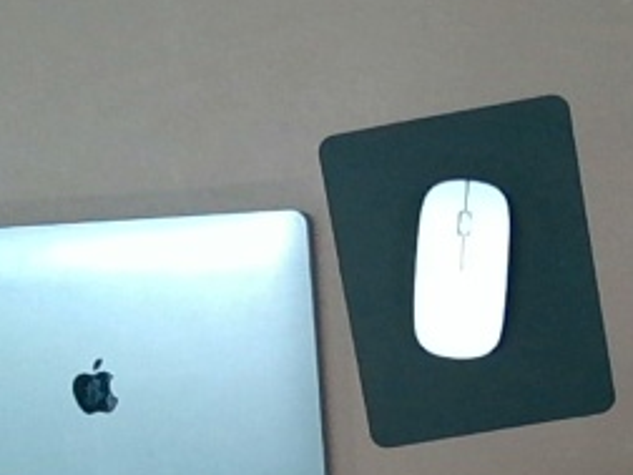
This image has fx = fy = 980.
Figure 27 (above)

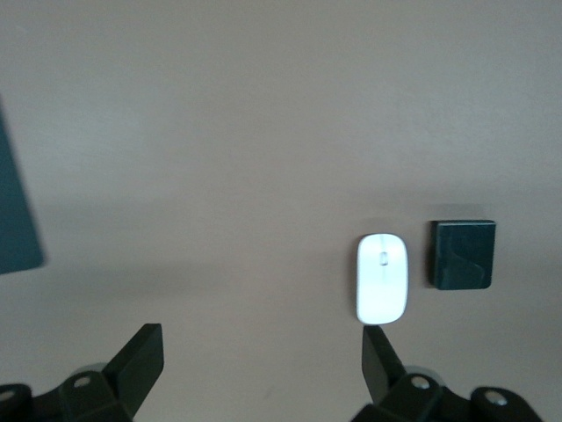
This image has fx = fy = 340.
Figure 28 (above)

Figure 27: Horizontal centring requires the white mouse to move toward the left.
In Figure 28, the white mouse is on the right.
